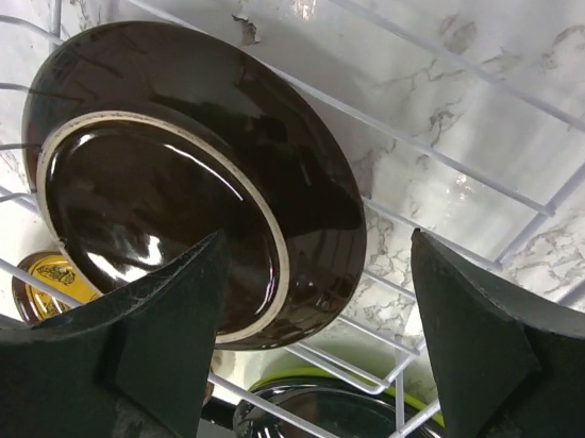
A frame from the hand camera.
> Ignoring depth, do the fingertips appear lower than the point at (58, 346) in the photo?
No.
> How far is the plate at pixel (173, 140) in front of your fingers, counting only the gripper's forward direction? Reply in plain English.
Measured along the approach axis, the fingertips are short of the plate at pixel (173, 140) by 18 mm.
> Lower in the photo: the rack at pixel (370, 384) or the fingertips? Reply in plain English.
The rack at pixel (370, 384) is lower in the photo.
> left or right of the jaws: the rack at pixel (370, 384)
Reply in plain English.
With the gripper as reference, the rack at pixel (370, 384) sits to the right.
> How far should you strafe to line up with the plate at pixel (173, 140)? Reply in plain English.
The lateral offset of the plate at pixel (173, 140) from the gripper fingertips is 47 mm left.
